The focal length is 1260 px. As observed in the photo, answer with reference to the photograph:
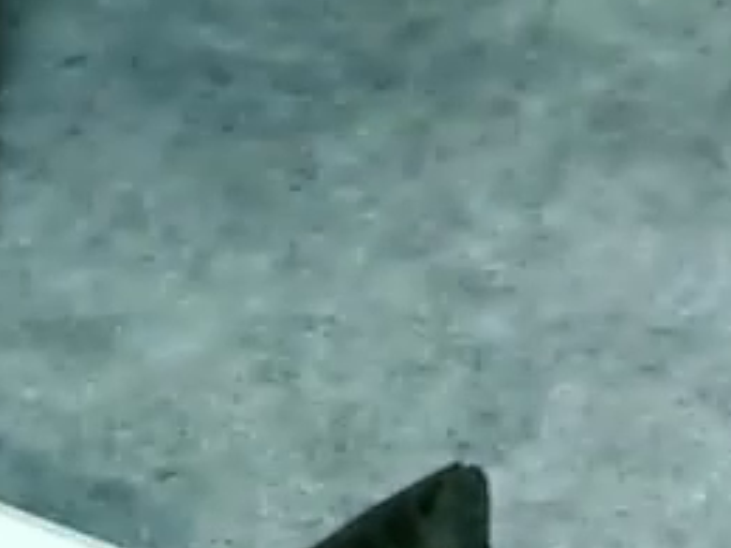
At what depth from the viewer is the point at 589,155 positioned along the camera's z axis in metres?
0.159

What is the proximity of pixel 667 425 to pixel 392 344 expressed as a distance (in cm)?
3.8

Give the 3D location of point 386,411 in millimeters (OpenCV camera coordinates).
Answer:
(3, 18, 172)

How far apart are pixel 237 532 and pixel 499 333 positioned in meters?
0.046

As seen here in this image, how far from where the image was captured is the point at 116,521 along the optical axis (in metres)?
0.182

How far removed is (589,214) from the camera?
161 millimetres

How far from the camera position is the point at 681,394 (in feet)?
0.541

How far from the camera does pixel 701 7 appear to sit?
15.1cm

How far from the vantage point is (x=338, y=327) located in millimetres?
170

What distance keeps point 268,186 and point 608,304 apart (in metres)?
0.046

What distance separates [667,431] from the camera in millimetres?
166

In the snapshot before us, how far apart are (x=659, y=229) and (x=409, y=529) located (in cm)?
6.4

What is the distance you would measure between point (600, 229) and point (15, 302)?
0.077 metres

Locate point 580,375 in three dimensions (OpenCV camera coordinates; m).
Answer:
(0.028, 0.014, 0.166)

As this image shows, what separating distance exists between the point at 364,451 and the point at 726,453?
0.049 meters

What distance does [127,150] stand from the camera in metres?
0.169

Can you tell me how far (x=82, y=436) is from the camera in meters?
0.180

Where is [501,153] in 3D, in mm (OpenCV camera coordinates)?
(17, -15, 161)
